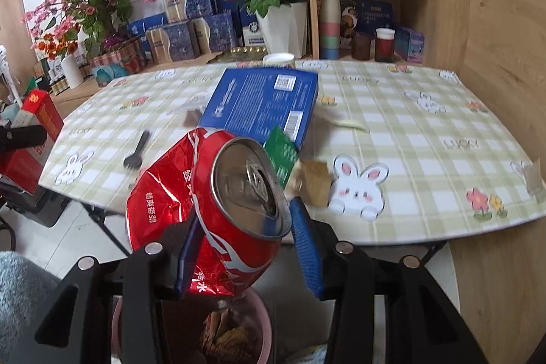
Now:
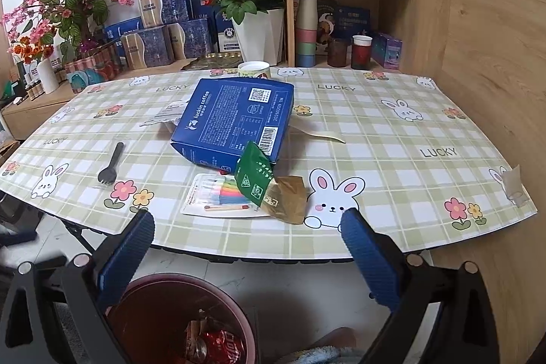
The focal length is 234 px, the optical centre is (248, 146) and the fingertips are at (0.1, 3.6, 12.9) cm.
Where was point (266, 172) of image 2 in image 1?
[290, 156]
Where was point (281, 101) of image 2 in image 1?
[306, 88]
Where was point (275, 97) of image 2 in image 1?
[299, 85]
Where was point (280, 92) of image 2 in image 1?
[304, 80]
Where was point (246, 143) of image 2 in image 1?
[271, 128]
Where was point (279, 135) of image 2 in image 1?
[303, 121]
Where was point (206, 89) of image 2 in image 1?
[232, 78]
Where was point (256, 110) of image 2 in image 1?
[281, 97]
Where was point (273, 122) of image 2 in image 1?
[297, 108]
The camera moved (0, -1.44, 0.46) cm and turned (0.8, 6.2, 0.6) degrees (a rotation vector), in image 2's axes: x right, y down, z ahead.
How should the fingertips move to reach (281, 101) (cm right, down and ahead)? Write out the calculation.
Match in image 1: (306, 88)
Lens distortion: small
Corrected for the turn = (306, 88) rotated by (-0.8, -6.2, -0.6) degrees = (279, 92)
Disparity in y = 92 - 101 = -9 px, too small to triangulate
Depth ≈ 29.7 cm
Right of the camera ≈ 4.3 cm
Down from the camera ≈ -5.9 cm
Offset = (right, down, depth) - fingertips = (4.3, -5.9, 29.7) - (0.1, 3.6, 12.9) = (4.2, -9.5, 16.8) cm
Between the fingers? no
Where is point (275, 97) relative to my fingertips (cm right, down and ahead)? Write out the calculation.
Match in image 1: (299, 85)
Lens distortion: small
Corrected for the turn = (299, 85) rotated by (-0.8, -6.2, -0.6) degrees = (272, 89)
Disparity in y = 89 - 97 = -8 px, too small to triangulate
Depth ≈ 30.5 cm
Right of the camera = (x - centre x) × depth / focal length = (275 - 248) × 30.5 / 234 = 3.5 cm
Down from the camera = (y - centre y) × depth / focal length = (97 - 146) × 30.5 / 234 = -6.4 cm
Offset = (right, down, depth) - fingertips = (3.5, -6.4, 30.5) - (0.1, 3.6, 12.9) = (3.4, -10.0, 17.6) cm
Between the fingers? no
